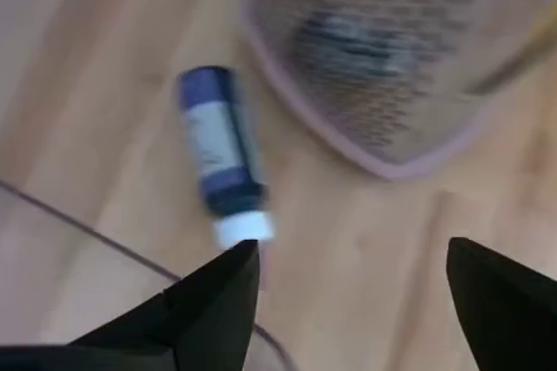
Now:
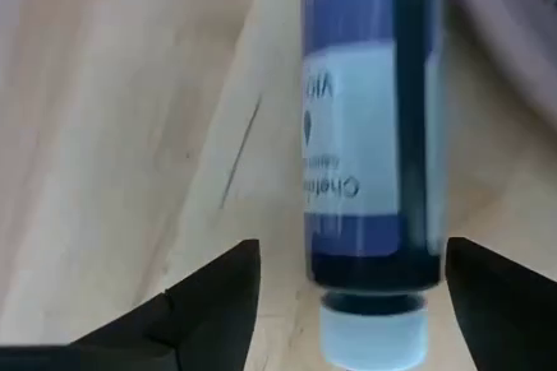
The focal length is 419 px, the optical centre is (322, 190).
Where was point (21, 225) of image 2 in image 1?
[29, 176]
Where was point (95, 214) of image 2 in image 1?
[75, 171]
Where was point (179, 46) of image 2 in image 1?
[131, 89]
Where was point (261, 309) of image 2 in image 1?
[165, 222]
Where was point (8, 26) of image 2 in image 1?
[38, 75]
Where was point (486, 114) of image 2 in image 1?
[283, 126]
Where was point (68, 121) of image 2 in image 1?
[66, 123]
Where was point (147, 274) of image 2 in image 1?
[101, 203]
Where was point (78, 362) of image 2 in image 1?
on the gripper
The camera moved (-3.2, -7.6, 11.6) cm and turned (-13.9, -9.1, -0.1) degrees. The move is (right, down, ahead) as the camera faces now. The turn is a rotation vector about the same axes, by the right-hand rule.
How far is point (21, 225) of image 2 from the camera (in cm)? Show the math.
Match in image 1: (29, 176)
Lens distortion: small
Without the rotation = (29, 176) rotated by (13.9, 9.1, 0.1) degrees = (111, 77)
Disparity in y = 77 − 225 = -148 px
Pixels from centre = 77 − 190 = -113 px
Depth = (focal length × move down − pixels from centre × move ahead) / disparity = (419 × (-7.6) − (-113) × 11.6) / (-148) = (-3184.4 − (-1310.8)) / (-148) = -1873.6 / (-148) = 12.7 cm
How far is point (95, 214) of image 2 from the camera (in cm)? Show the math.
Match in image 1: (75, 171)
Lens distortion: small
Without the rotation = (75, 171) rotated by (13.9, 9.1, 0.1) degrees = (150, 71)
Disparity in y = 71 − 214 = -143 px
Pixels from centre = 71 − 190 = -119 px
Depth = (focal length × move down − pixels from centre × move ahead) / disparity = (419 × (-7.6) − (-119) × 11.6) / (-143) = (-3184.4 − (-1380.4)) / (-143) = -1804 / (-143) = 12.6 cm
